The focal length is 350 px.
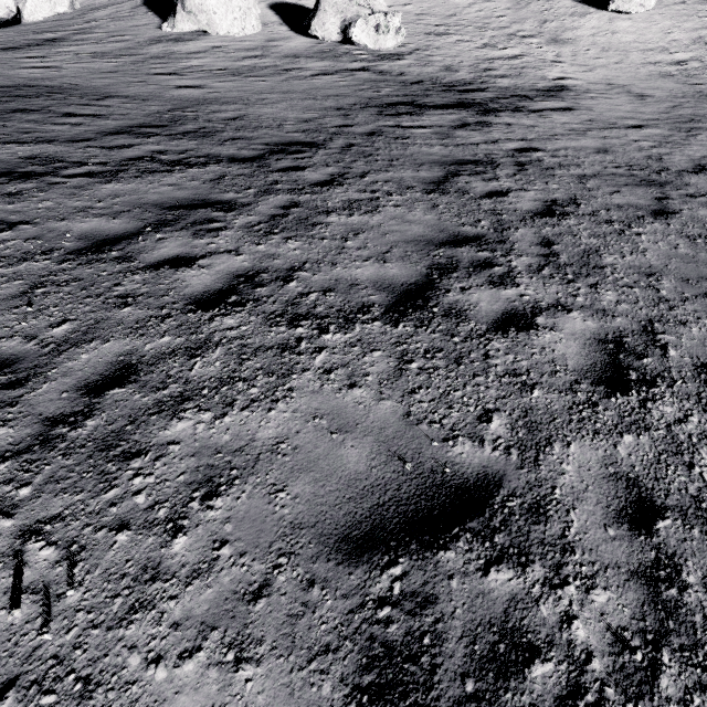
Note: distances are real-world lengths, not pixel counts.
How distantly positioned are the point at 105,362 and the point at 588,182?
9239 mm

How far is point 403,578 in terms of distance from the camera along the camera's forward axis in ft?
6.69

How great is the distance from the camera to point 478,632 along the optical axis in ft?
6.16

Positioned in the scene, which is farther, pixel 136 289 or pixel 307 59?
pixel 307 59

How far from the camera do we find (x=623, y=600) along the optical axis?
6.61 feet

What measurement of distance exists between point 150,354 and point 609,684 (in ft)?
12.6

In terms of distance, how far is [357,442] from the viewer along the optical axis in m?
2.67

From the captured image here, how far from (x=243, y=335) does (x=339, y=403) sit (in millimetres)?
1270

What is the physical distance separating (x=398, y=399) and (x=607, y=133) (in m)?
13.0

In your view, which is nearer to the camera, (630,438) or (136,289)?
(630,438)

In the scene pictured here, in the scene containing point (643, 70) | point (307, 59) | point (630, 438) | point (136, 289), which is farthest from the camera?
point (643, 70)

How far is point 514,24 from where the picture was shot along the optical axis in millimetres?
25578

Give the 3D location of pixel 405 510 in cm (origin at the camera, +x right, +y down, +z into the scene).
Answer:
(34, 103, 232)

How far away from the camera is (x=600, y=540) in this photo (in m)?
2.24

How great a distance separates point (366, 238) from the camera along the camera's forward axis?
17.1 feet

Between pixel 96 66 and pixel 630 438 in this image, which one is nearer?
pixel 630 438

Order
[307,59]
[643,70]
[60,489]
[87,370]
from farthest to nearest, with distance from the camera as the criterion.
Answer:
[643,70] → [307,59] → [87,370] → [60,489]

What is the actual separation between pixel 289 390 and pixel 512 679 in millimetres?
2242

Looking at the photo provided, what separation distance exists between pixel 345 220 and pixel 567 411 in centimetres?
419

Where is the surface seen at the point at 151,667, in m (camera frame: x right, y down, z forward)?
(-0.98, 1.53, 1.72)

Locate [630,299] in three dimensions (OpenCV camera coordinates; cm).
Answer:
(338, -65, 432)

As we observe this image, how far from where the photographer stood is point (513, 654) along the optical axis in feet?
5.97

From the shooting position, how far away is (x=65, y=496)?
89.7 inches
